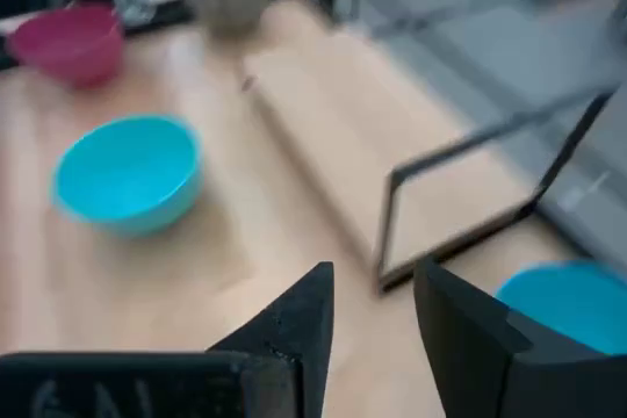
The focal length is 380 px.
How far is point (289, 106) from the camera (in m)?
0.46
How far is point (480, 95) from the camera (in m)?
1.74
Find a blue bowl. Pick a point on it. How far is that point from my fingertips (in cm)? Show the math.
Where the fingertips would meet: at (372, 276), depth ≈ 10.9 cm
Blue bowl: at (129, 179), depth ≈ 42.9 cm
Ahead = object depth - fingertip depth = 42.9 - 10.9 = 32.0 cm
Right of the fingertips ≈ -24.8 cm
Down from the fingertips ≈ -5.7 cm
Distance = √(ahead² + right² + down²) = √(32.0² + (-24.8)² + (-5.7)²) = 40.9 cm
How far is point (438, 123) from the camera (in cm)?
43.8
